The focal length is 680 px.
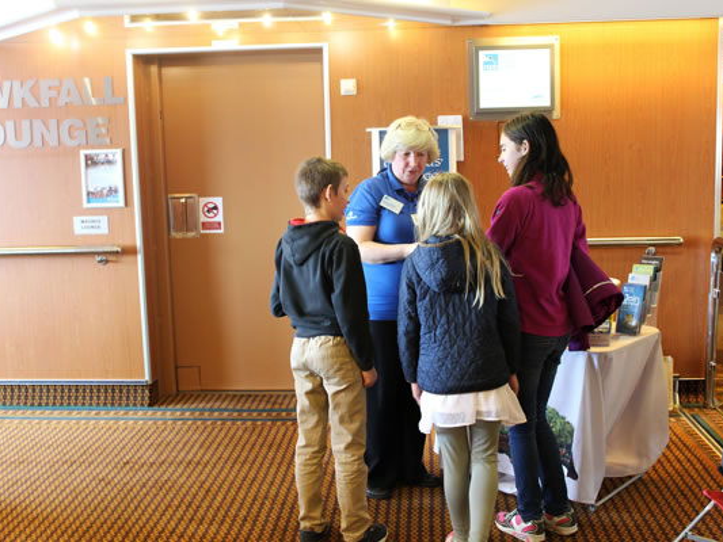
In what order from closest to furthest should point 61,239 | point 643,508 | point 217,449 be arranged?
point 643,508, point 217,449, point 61,239

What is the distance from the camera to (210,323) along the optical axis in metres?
4.46

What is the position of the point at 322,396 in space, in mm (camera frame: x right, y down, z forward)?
(-142, 454, 2447)

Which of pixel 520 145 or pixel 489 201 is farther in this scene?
pixel 489 201

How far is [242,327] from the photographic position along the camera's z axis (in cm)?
445

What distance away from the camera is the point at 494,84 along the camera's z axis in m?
3.86

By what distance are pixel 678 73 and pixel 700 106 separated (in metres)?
0.23

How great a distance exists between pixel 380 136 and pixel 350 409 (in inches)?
78.8

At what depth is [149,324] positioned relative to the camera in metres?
4.30

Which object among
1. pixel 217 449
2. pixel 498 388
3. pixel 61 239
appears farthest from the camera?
pixel 61 239

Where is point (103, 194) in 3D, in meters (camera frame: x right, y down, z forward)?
(-1.59, -0.47, 4.18)

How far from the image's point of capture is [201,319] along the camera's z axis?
4.47 metres

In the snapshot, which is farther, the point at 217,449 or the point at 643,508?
the point at 217,449

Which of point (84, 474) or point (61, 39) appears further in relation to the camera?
point (61, 39)

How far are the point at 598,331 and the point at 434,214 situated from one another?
1.01m

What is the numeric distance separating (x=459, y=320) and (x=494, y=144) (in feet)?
6.94

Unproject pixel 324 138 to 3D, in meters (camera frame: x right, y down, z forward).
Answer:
(-0.23, -0.83, 4.23)

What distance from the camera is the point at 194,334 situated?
4.48 meters

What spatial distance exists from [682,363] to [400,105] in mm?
2317

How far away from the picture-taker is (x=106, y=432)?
3.82 m

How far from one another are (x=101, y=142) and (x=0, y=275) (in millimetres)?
1072

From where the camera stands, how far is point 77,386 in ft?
14.2

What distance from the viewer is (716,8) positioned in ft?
12.3
